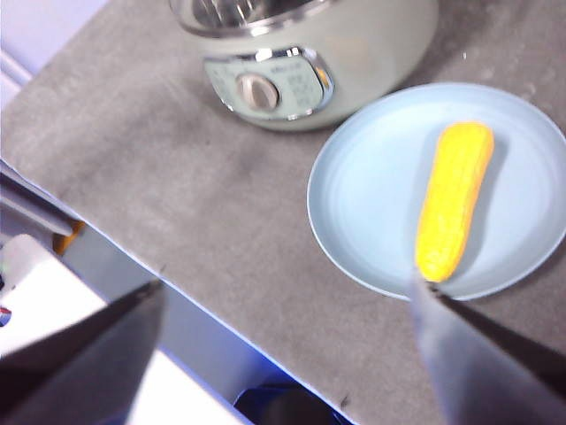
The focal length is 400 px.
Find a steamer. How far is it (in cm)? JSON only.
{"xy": [354, 45], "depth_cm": 32.5}
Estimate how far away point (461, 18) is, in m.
0.427
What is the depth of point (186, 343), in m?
0.101
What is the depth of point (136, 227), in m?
0.440
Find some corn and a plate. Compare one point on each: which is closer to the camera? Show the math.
Corn: at (455, 199), depth ≈ 28.6 cm
Plate: at (363, 196), depth ≈ 35.5 cm
Compare the depths: 28.6 < 35.5
Closer to the camera: corn
